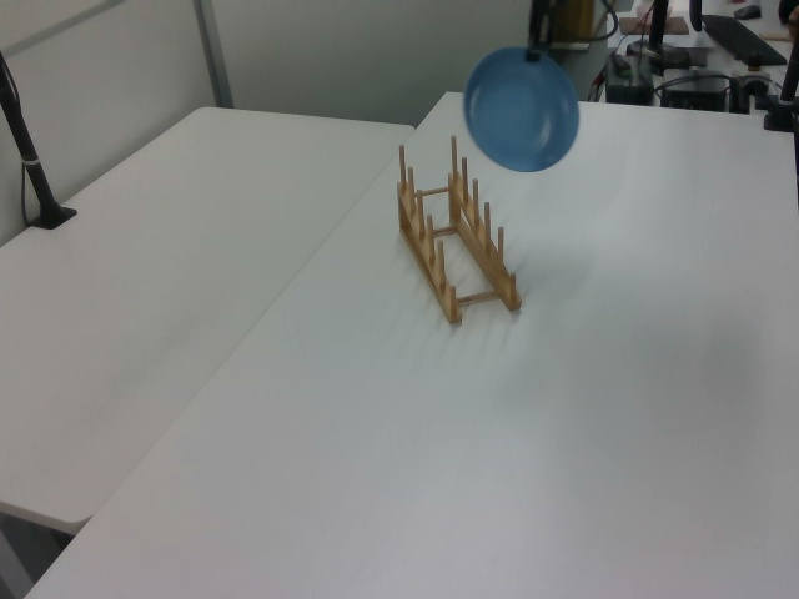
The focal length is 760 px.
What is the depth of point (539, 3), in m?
1.068
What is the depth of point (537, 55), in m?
1.179
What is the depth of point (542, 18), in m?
1.088
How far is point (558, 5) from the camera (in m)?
1.068
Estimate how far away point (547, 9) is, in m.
1.073
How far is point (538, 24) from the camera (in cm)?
109.6
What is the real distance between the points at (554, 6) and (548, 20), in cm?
2.4
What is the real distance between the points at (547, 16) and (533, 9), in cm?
2.8
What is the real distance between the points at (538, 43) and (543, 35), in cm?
1.2
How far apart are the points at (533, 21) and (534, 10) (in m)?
0.020
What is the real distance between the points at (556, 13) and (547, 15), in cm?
2.6
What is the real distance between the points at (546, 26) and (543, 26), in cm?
0.4
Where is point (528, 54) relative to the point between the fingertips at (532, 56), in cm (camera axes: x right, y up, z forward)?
-0.8, -0.1, -1.4
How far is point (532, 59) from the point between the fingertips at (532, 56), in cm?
1.7
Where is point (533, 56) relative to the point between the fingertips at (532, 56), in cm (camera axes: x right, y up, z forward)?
-0.1, -0.6, -1.7
